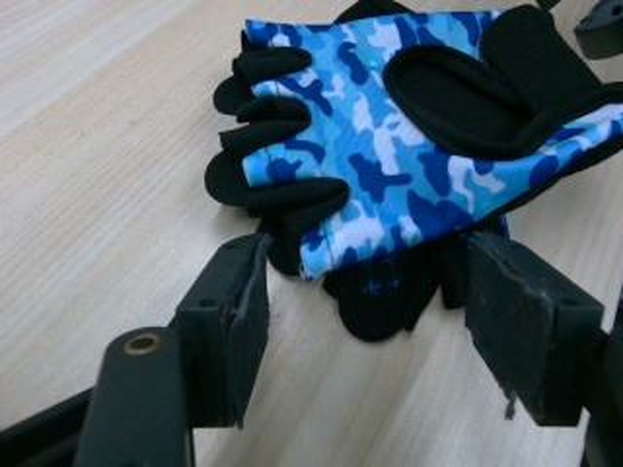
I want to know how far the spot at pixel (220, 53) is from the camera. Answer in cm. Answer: Approximately 16.5 cm.
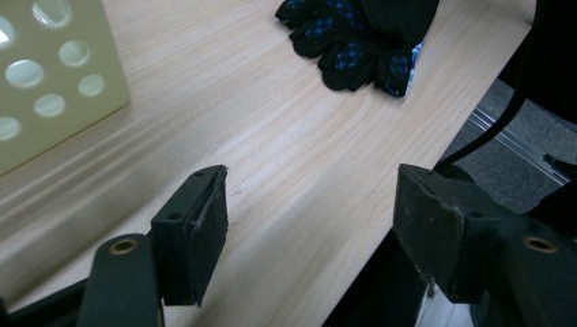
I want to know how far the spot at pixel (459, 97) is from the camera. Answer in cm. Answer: Approximately 18.6 cm.
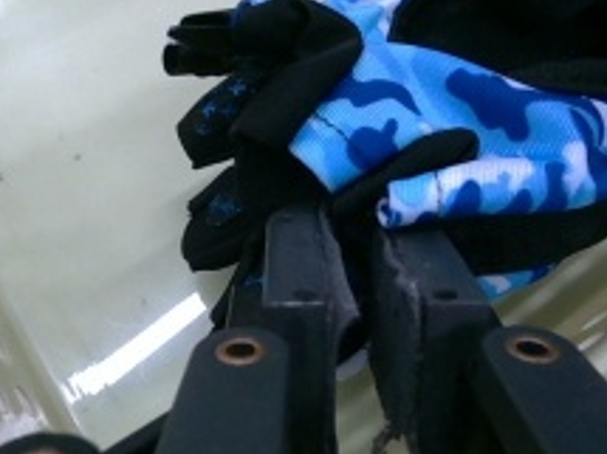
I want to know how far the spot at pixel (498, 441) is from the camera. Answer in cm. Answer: Approximately 6.4 cm.
